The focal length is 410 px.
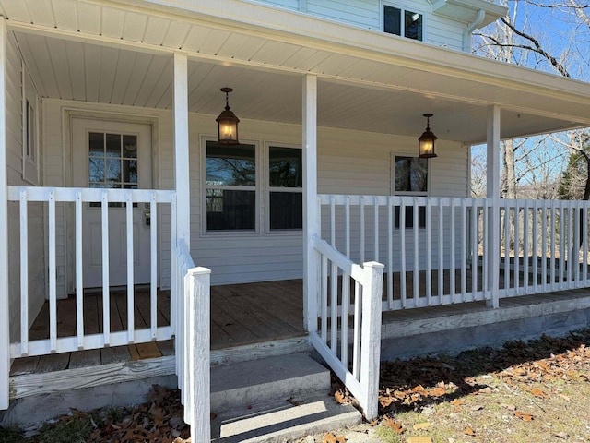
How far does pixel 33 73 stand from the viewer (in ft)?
11.0

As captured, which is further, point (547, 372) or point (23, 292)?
point (547, 372)

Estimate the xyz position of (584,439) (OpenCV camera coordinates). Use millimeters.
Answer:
(1695, 1275, 2396)

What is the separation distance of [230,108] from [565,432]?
156 inches

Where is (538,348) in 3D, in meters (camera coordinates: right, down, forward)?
(2.36, 1.23, 3.97)

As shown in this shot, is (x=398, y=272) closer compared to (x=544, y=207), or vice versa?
(x=544, y=207)

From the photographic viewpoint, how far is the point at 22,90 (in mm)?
2951

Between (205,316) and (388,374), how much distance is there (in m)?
1.78

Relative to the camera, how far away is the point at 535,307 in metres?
4.19

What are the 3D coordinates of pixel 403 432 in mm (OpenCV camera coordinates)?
(625, 1216, 2365)

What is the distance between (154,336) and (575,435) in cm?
265

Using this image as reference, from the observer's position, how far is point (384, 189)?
20.1ft

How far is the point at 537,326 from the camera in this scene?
4.25 m

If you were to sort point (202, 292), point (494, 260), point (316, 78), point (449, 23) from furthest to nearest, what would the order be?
point (449, 23) → point (494, 260) → point (316, 78) → point (202, 292)

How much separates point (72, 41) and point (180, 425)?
243 cm

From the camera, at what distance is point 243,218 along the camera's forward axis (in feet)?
17.0

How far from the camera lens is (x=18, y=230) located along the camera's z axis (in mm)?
2762

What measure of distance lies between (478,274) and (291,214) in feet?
9.57

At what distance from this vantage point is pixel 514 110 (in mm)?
4203

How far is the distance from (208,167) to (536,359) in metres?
3.93

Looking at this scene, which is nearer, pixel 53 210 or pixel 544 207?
pixel 53 210

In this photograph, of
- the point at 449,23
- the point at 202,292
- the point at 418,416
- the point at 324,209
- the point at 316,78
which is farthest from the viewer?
the point at 449,23

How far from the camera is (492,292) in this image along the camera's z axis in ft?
13.1
